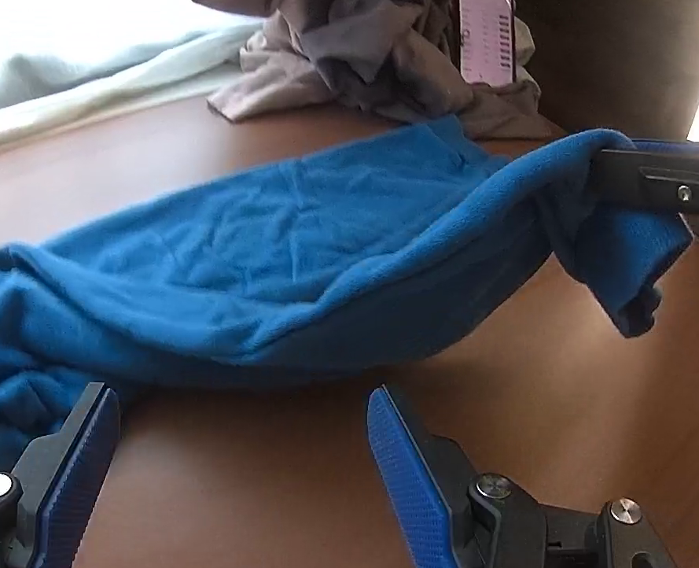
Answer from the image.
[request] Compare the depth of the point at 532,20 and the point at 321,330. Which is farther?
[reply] The point at 532,20.
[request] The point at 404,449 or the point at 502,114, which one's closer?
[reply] The point at 404,449.
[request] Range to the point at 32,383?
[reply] Roughly 19.6 cm.
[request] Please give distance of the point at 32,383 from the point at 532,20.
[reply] Roughly 60.4 cm.
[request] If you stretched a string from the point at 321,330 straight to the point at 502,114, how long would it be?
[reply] Roughly 38.9 cm.
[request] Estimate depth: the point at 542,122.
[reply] Roughly 49.0 cm.
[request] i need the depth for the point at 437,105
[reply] Roughly 45.5 cm.
